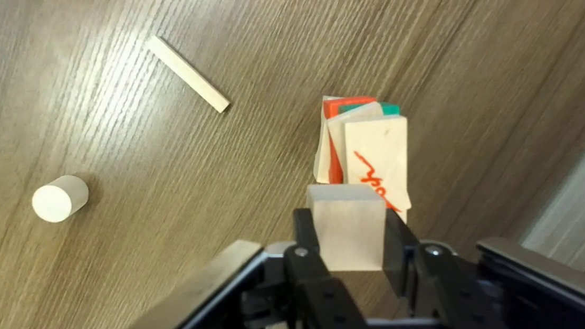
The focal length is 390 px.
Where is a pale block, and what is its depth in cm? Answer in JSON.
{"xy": [347, 206], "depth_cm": 16.1}
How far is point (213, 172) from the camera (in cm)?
31.4
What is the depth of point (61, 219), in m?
0.293
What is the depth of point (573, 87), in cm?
30.3
